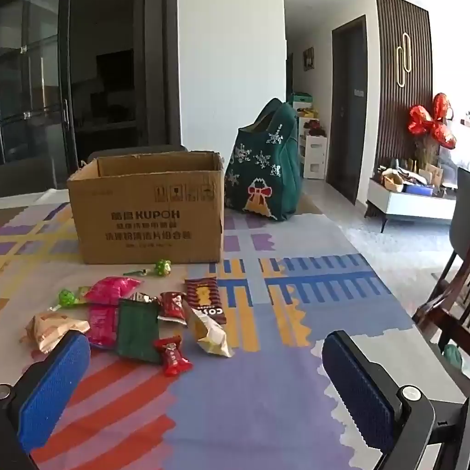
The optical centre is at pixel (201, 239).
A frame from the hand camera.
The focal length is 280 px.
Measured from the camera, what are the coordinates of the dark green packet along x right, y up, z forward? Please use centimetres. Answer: (-8.1, -8.2, 32.0)
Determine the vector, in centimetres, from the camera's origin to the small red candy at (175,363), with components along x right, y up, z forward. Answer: (-3.1, -11.7, 26.8)
